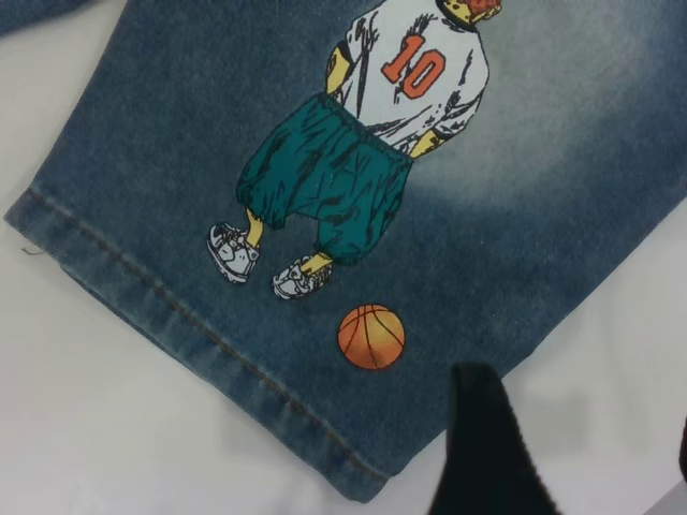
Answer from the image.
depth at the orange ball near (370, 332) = 10.9 in
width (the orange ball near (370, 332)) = 1.1 in
